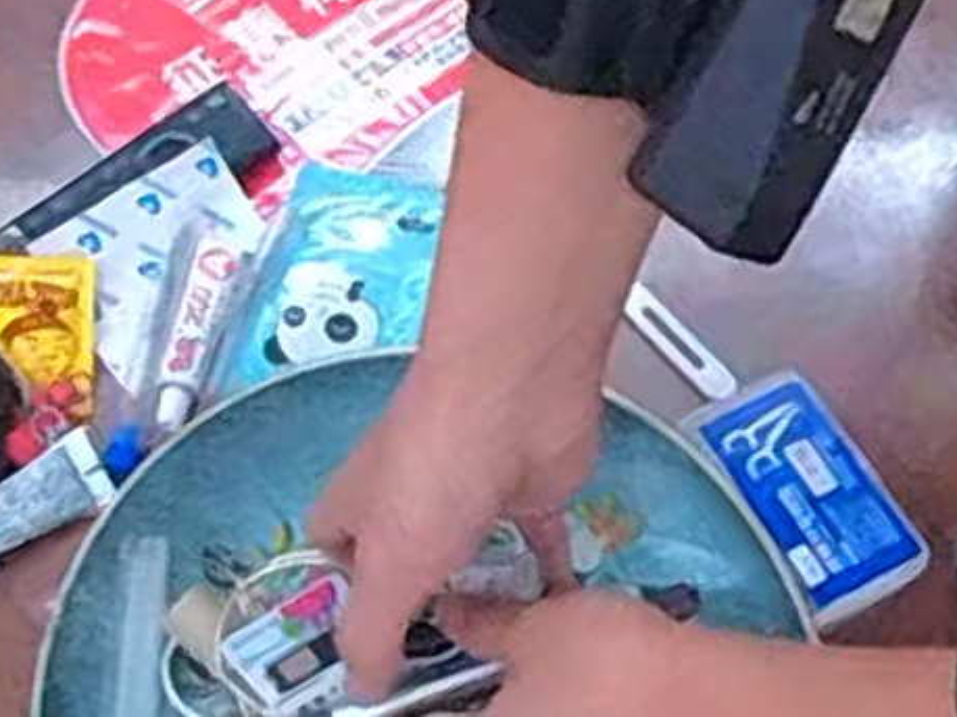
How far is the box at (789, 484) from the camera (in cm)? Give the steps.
Edges: (741, 391), (881, 600)
True size: about 8.4 cm
Size in the image = sqrt((881 - 741)^2 + (600 - 391)^2) = 252 px
Focal length: about 1460 px
Distance from the camera = focal length * true size / size in the image = 1460 * 8.4 / 252 = 48.7 cm
